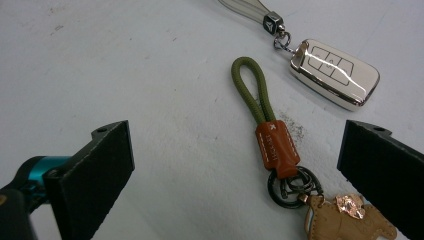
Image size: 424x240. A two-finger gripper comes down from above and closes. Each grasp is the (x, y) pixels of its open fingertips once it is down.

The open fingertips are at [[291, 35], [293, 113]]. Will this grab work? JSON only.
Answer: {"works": false, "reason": "blocked"}

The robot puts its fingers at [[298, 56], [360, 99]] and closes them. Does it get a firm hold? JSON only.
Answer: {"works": false, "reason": "too_narrow"}

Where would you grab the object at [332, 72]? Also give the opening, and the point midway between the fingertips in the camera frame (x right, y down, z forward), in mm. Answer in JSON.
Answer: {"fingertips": [[308, 113], [344, 45]], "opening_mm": 83, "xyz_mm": [98, -37, 182]}

